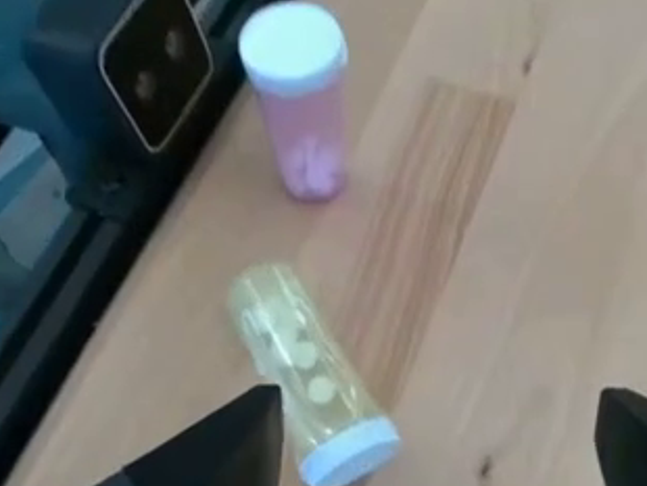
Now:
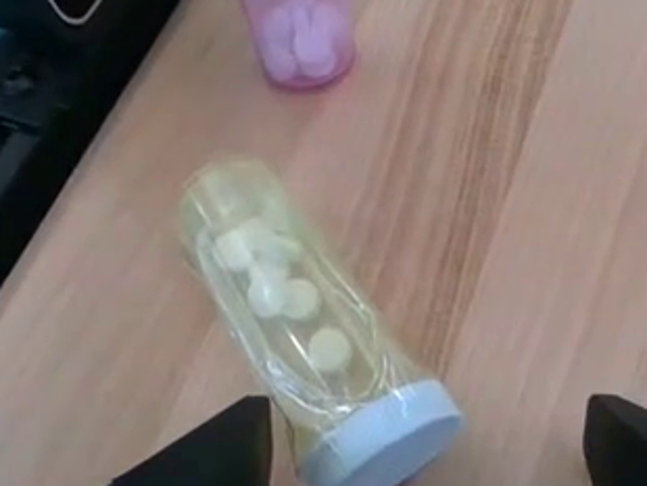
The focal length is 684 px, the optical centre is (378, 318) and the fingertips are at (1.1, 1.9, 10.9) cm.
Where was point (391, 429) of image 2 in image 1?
[357, 445]
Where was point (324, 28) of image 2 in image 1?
[327, 166]
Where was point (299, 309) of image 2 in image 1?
[303, 362]
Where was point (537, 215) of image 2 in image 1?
[463, 305]
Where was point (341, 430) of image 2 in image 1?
[327, 445]
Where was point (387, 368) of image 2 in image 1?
[356, 405]
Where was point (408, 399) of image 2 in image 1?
[367, 427]
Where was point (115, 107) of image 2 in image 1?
[174, 202]
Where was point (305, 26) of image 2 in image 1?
[315, 166]
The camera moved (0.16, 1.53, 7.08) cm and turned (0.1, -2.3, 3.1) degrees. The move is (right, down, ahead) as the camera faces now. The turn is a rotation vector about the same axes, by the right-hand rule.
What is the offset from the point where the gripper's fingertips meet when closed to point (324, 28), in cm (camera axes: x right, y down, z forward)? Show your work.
In image 1: (327, 166)
Lens distortion: small
With the camera's turn undone = (327, 166) rotated by (-0.1, 2.3, -3.1) degrees = (346, 170)
Disparity in y = 170 - 28 = 142 px
Pixels from centre = 170 - 318 = -148 px
Depth = (focal length * move down - pixels from centre * move ahead) / disparity = (684 * 1.53 - (-148) * 7.08) / 142 = (1046.52 - (-1047.84)) / 142 = 2094.36 / 142 = 14.7 cm
Right of the camera = (x - centre x) * depth / focal length = (324 - 378) * 14.7 / 684 = -1.2 cm
Down from the camera = (y - centre y) * depth / focal length = (28 - 318) * 14.7 / 684 = -6.2 cm
Offset = (right, down, depth) - fingertips = (-1.2, -6.2, 14.7) - (1.1, 1.9, 10.9) = (-2.3, -8.1, 3.8) cm
Between the fingers? no
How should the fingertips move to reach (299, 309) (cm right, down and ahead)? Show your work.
In image 1: (303, 362)
Lens distortion: small
With the camera's turn undone = (303, 362) rotated by (-0.1, 2.3, -3.1) degrees = (333, 366)
Disparity in y = 366 - 309 = 57 px
Pixels from centre = 366 - 318 = 48 px
Depth = (focal length * move down - pixels from centre * move ahead) / disparity = (684 * 1.53 - 48 * 7.08) / 57 = (1046.52 - 339.84) / 57 = 706.68 / 57 = 12.4 cm
Right of the camera = (x - centre x) * depth / focal length = (299 - 378) * 12.4 / 684 = -1.4 cm
Down from the camera = (y - centre y) * depth / focal length = (309 - 318) * 12.4 / 684 = -0.2 cm
Offset = (right, down, depth) - fingertips = (-1.4, -0.2, 12.4) - (1.1, 1.9, 10.9) = (-2.5, -2.1, 1.5) cm
Between the fingers? no
